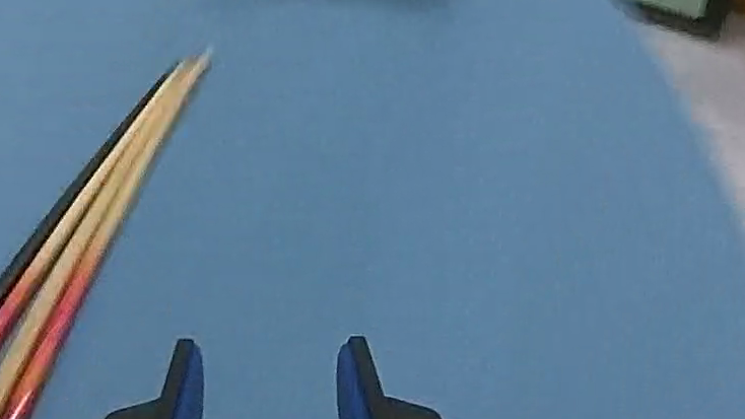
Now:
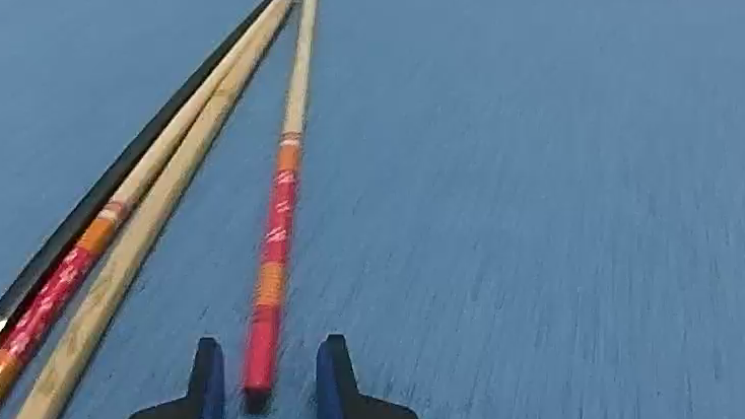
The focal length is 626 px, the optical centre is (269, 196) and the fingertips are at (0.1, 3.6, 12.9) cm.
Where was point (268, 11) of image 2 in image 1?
[174, 76]
